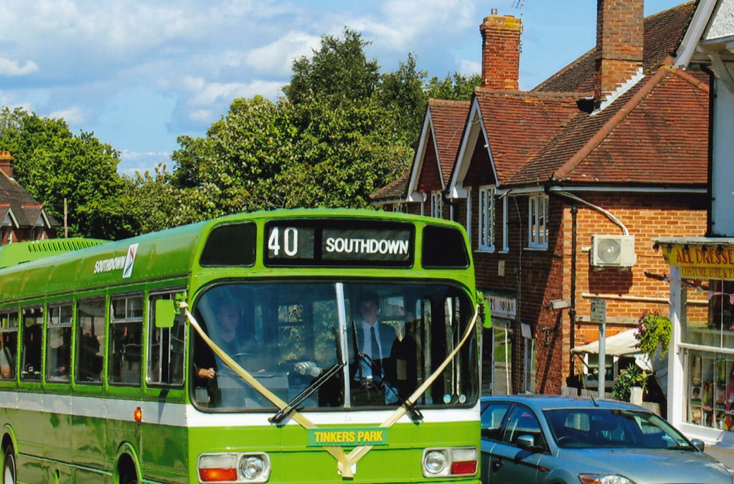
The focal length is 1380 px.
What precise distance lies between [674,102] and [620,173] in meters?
2.73

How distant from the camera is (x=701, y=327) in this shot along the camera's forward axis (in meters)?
21.9

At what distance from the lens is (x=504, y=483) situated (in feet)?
49.7

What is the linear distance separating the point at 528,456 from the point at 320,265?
15.1 feet

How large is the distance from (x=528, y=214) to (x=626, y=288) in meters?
3.53

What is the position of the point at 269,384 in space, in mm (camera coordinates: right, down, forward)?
(-776, 1144, 11069)

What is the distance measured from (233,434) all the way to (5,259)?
9.01 metres

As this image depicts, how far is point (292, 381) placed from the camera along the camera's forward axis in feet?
36.5

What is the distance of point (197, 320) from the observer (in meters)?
11.1

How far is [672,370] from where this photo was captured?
22492 mm

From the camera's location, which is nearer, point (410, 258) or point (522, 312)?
point (410, 258)

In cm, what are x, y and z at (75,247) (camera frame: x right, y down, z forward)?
(-378, 7, 1817)

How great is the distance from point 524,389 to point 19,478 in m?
16.8

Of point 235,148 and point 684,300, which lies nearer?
point 684,300

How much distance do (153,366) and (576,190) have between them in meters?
17.6

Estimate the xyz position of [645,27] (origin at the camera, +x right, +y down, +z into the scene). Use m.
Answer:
(7.65, -5.91, 38.01)

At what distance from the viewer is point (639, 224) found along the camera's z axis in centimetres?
2841

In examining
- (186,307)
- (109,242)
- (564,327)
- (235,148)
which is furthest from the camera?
(235,148)

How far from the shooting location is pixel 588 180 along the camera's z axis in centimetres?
2791

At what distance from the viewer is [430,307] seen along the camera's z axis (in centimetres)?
1163

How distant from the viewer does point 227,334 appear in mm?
11074

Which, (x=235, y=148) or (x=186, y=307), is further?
(x=235, y=148)

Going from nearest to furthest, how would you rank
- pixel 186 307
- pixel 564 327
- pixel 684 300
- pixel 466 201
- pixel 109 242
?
1. pixel 186 307
2. pixel 109 242
3. pixel 684 300
4. pixel 564 327
5. pixel 466 201
